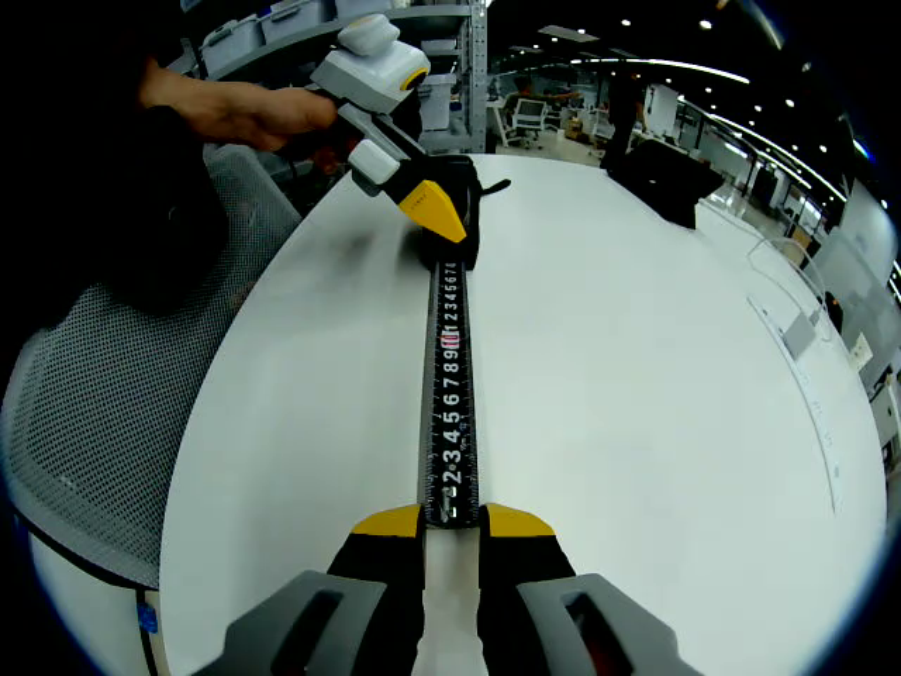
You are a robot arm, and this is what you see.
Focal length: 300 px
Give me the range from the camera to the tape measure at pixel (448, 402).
~14.3 cm.
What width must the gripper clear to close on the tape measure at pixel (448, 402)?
~2.5 cm.
